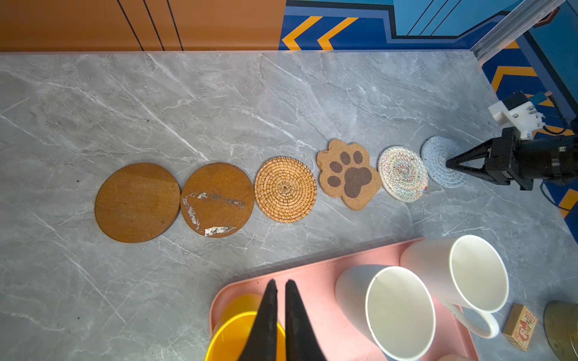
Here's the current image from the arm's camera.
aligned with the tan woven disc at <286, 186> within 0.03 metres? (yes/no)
No.

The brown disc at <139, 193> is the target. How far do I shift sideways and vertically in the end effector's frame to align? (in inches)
In the gripper's frame, pointing the fingers straight at the brown disc at <139, 193> calls for a shift of 8.0 inches to the left and 2.5 inches down.

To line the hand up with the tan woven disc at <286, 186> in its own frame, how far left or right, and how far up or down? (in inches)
It's 0.4 inches to the right and 3.1 inches down.

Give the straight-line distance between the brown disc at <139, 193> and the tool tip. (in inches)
I'd put it at 11.3 inches.

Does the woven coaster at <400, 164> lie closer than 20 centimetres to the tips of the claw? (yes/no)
No.

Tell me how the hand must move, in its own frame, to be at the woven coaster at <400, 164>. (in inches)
In gripper coordinates, the offset from the fingertips to the woven coaster at <400, 164> is 9.3 inches to the right, 2.7 inches down and 11.7 inches forward.

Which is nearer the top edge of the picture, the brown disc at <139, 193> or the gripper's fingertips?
The brown disc at <139, 193> is closer to the top edge than the gripper's fingertips.

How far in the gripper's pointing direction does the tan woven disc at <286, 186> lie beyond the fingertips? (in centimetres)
I'd say 23.8 centimetres.

